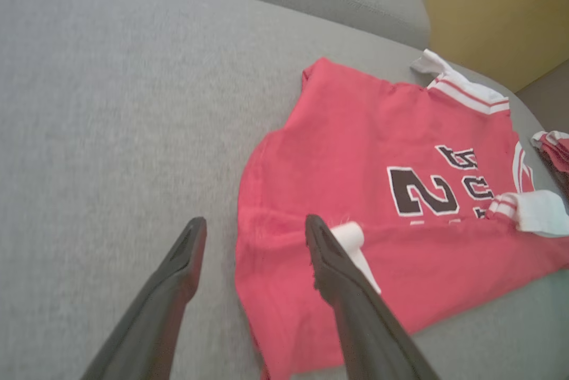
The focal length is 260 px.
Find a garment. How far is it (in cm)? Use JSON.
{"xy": [393, 156], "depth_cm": 23.4}
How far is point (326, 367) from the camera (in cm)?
15.0
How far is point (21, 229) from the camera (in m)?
0.13
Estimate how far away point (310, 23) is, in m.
0.30
